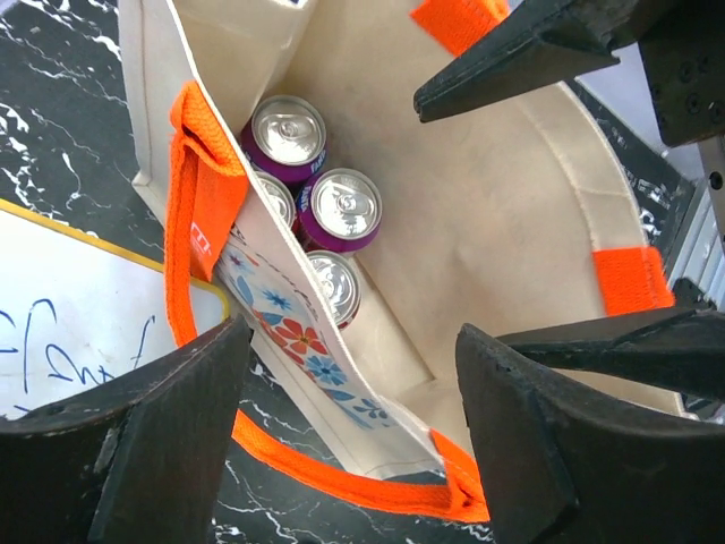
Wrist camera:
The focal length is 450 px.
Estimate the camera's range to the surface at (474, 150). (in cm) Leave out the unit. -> 29.1
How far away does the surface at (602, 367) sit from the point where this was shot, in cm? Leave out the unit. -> 11.9
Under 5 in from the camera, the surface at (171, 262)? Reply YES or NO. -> NO
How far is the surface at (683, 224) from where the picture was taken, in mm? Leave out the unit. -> 615
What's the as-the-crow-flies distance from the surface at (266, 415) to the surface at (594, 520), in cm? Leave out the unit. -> 35.0
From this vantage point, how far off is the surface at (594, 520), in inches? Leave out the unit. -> 2.6
